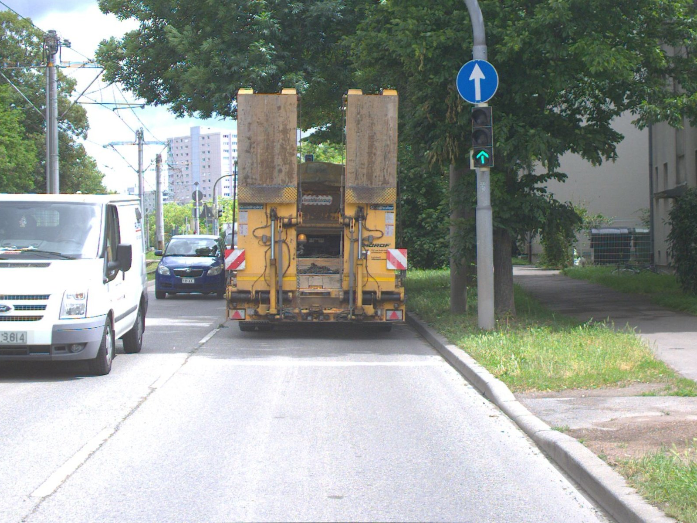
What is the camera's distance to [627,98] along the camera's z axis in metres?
21.4

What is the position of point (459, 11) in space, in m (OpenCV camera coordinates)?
(1.62, -3.62, 21.72)

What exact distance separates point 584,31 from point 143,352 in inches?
279

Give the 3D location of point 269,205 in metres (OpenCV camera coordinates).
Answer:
(-1.08, -0.75, 20.42)

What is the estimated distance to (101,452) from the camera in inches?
410

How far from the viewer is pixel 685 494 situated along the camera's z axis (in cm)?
774

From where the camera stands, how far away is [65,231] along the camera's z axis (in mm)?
17507

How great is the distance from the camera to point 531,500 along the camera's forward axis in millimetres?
8720

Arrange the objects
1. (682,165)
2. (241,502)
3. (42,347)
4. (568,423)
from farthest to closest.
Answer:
1. (682,165)
2. (42,347)
3. (568,423)
4. (241,502)

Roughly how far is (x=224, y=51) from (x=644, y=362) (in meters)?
13.7

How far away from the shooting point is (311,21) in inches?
1120

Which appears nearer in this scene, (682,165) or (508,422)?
(508,422)

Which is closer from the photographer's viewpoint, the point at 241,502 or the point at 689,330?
the point at 241,502

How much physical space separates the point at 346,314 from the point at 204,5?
1043 cm

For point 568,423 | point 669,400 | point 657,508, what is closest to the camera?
point 657,508

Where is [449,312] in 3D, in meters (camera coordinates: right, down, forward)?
(1.67, 0.84, 24.61)

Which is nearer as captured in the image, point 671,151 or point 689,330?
point 689,330

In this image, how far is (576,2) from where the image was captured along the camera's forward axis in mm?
19397

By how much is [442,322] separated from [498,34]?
4709 mm

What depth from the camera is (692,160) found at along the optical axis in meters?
43.2

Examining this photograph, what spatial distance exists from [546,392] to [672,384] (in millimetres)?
1394

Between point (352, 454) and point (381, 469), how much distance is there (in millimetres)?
709

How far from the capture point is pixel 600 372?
1504 cm
